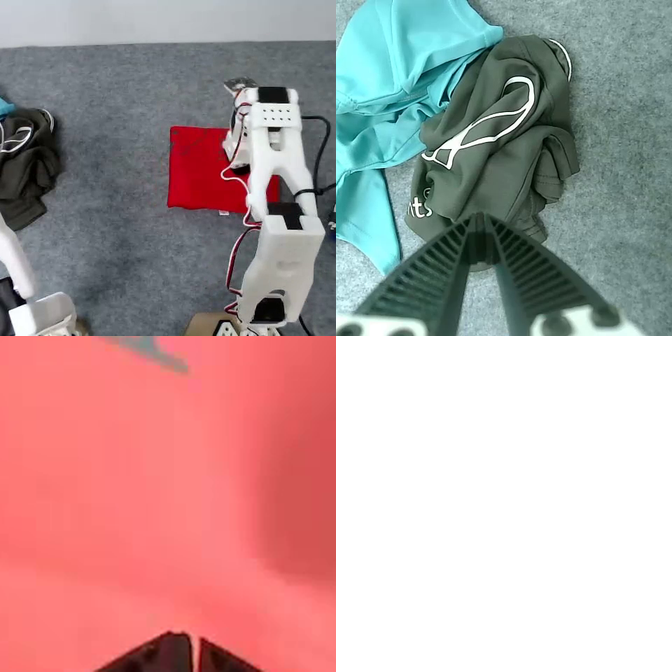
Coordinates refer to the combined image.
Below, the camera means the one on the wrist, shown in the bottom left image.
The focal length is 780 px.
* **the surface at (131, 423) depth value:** 14.9 centimetres
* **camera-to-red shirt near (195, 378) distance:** 14.3 centimetres
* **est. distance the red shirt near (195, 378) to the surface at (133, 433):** 1.6 centimetres
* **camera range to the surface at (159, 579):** 16.3 centimetres
